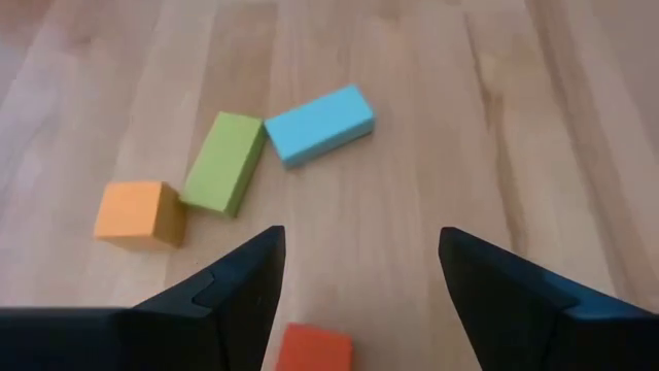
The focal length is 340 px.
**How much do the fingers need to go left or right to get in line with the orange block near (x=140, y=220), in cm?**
10.4 to the left

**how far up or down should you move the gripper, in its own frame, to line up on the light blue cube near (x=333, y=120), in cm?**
2.6 up

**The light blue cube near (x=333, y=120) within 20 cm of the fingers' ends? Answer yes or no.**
yes

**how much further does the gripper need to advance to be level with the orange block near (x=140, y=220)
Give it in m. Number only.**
0.050

